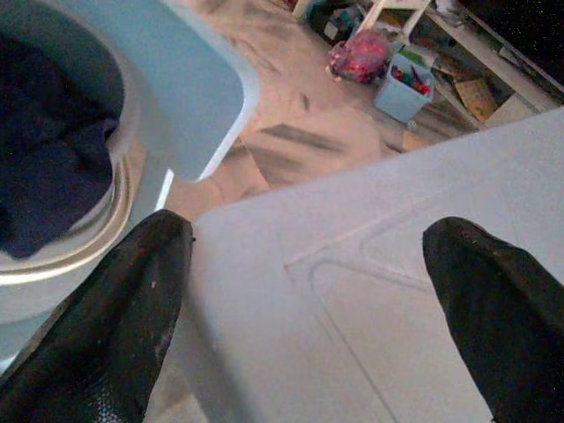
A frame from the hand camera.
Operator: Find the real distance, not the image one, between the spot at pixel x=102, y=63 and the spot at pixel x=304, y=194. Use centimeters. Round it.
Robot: 39
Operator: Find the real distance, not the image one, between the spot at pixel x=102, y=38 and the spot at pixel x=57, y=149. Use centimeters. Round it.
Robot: 22
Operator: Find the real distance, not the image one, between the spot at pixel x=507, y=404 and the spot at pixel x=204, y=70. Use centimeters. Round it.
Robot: 41
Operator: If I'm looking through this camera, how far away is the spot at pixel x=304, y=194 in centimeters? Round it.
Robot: 14
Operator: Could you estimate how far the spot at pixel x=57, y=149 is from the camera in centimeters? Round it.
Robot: 27
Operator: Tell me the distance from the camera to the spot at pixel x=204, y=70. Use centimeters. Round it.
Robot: 40
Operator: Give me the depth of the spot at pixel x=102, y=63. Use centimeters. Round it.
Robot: 41
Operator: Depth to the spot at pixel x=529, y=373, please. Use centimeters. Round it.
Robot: 6
